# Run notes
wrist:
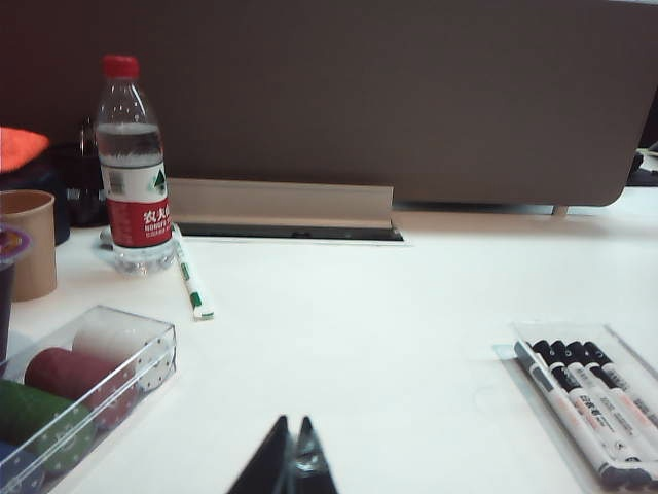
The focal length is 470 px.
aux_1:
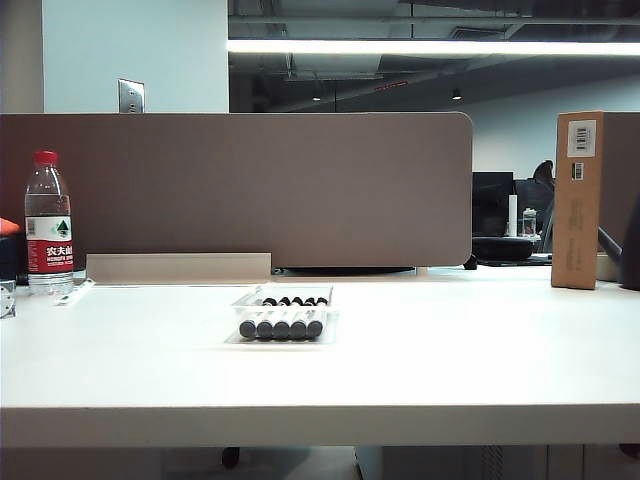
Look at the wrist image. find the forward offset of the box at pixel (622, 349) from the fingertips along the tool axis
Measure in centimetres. 26.1
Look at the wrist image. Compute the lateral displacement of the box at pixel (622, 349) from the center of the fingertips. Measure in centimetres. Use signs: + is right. 26.1
